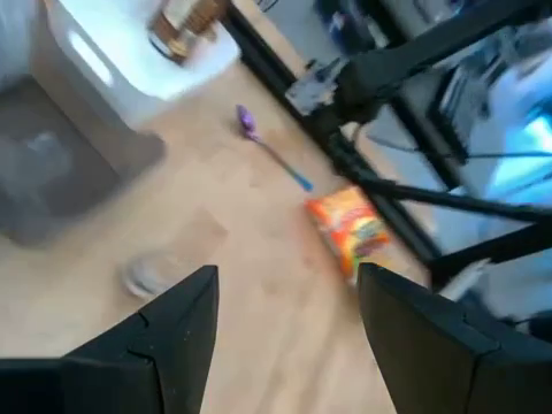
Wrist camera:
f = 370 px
the spot at x=125, y=296 depth value (centimetres): 34
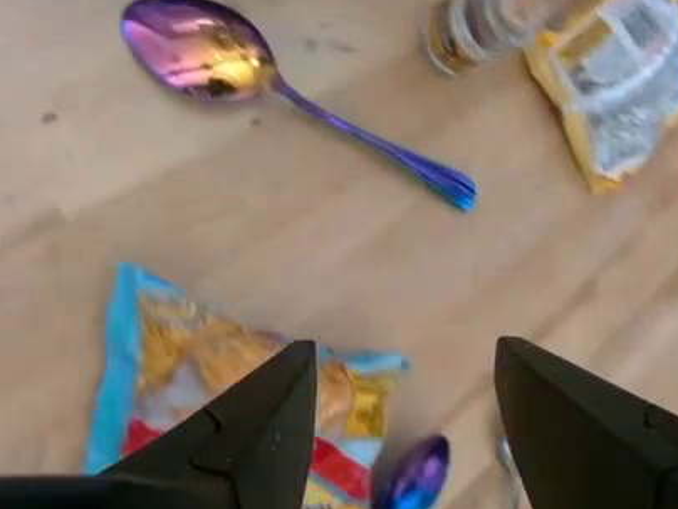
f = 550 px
the spot at x=316, y=244 depth value (centimetres): 27
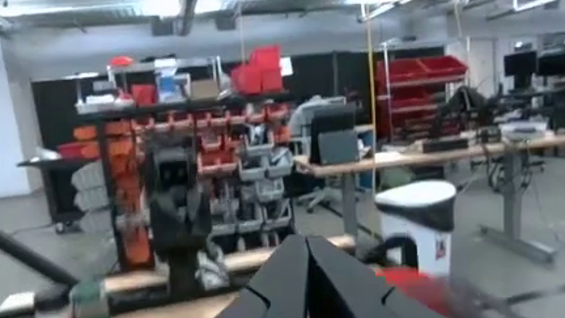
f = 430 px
the spot at x=256, y=147 depth value (centimetres): 238
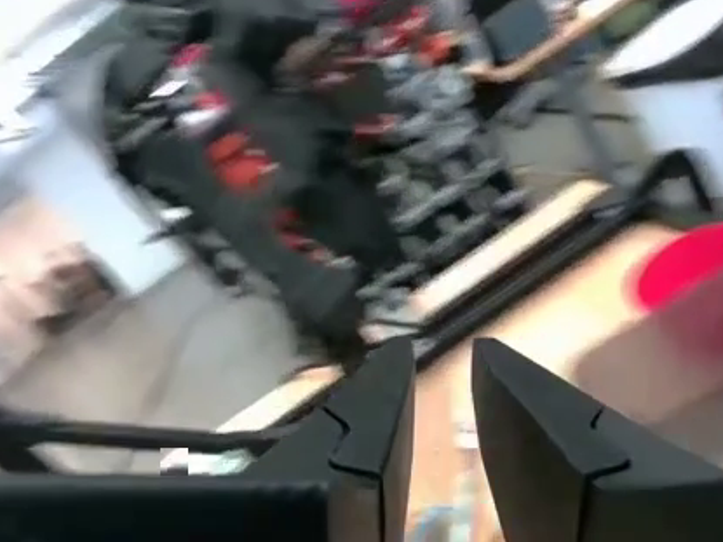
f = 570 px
the spot at x=168, y=372 depth value (centimetres): 404
